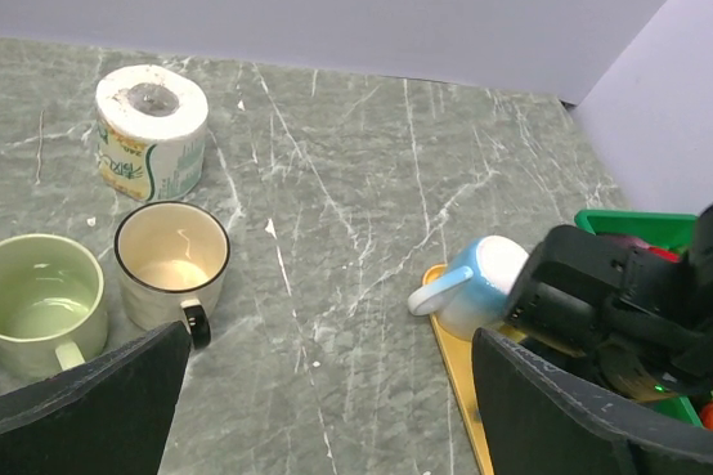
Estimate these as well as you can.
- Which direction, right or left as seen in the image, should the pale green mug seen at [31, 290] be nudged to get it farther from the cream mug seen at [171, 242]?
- left
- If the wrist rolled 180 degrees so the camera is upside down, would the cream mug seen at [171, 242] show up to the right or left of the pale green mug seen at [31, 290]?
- left
